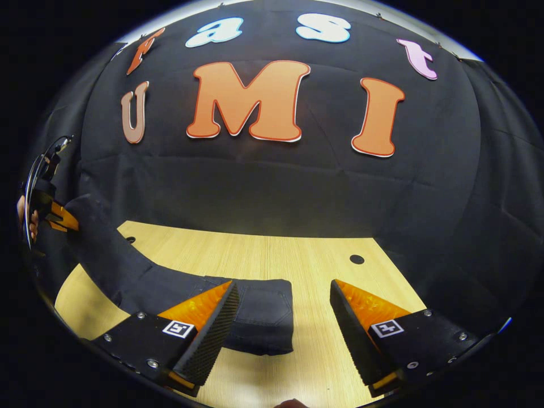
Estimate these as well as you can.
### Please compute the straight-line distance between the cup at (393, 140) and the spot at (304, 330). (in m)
I can't spot any cup.

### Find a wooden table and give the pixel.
(281, 260)

